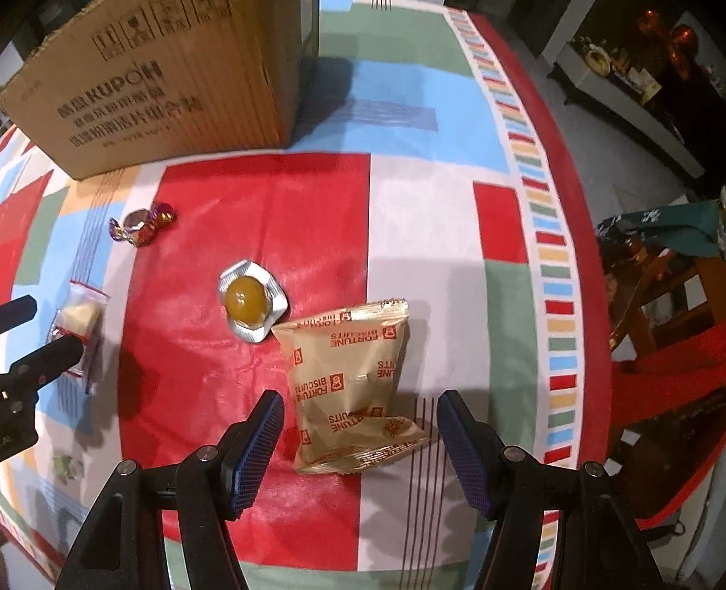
The spot at column 475, row 331 appears at a camera distance of 160 millimeters.
The distance separating the spot at column 263, row 426 and the worktop seen at column 424, row 223 is roughly 142 millimeters.
In this image, the depth of the spot at column 290, row 382 is roughly 132 millimeters.
Of the two, the spot at column 263, row 426 and the worktop seen at column 424, row 223, the one nearest the camera is the spot at column 263, row 426.
From the viewpoint of this photo, the spot at column 336, row 494 is 132 millimeters away.
The straight-line distance between the spot at column 336, row 494 and the spot at column 475, row 331 is 119 millimeters.
The distance between the lens and the spot at column 411, row 431 is 117 millimeters.
